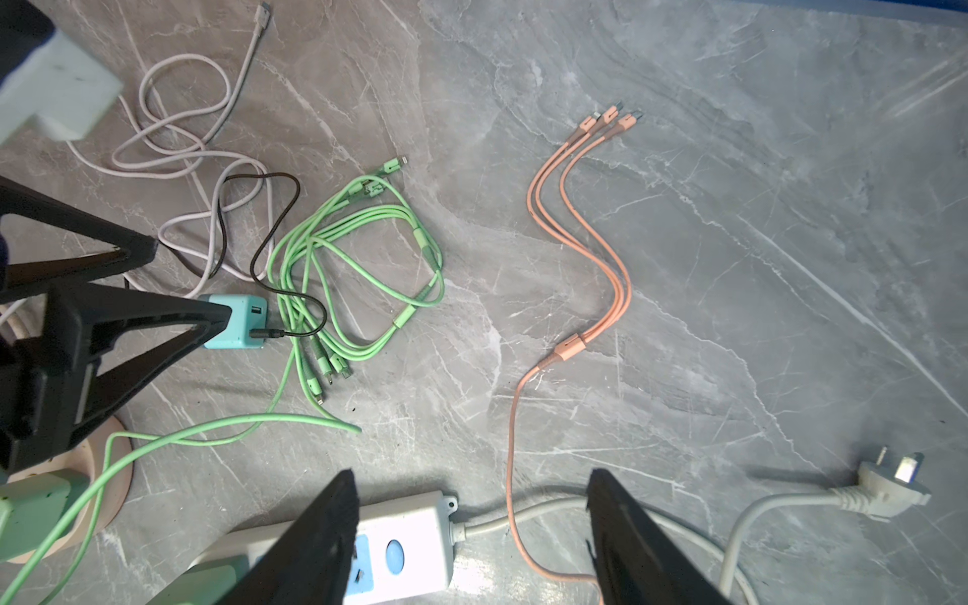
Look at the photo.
Question: If you listed the objects in the order a Hebrew reader scans a line, which comes first, the teal block-shaped plug adapter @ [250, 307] or the white power strip?
Answer: the white power strip

Question: Suppose the teal block-shaped plug adapter stays put and the white power strip is blown away from it. Would the white power strip drift to the right in the photo?
Answer: yes

